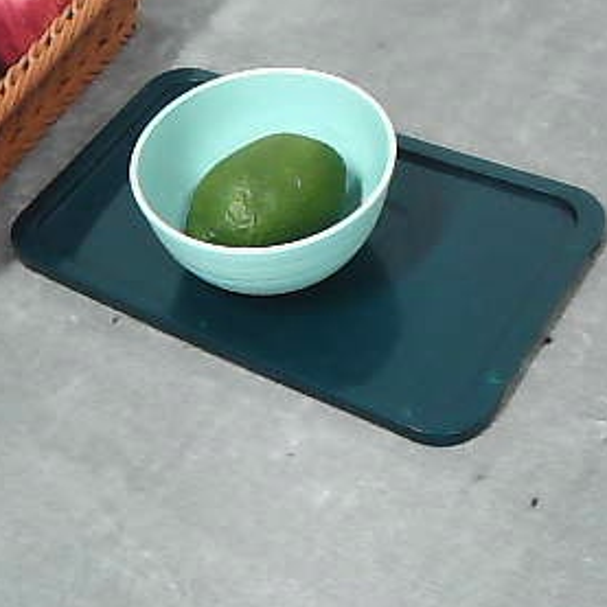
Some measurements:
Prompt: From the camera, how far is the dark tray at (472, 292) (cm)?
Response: 46.1 cm.

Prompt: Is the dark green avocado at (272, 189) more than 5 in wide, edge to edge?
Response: No.

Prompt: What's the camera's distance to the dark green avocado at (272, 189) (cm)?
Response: 44.2 cm.

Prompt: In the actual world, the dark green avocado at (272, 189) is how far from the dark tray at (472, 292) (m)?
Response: 0.105 m.

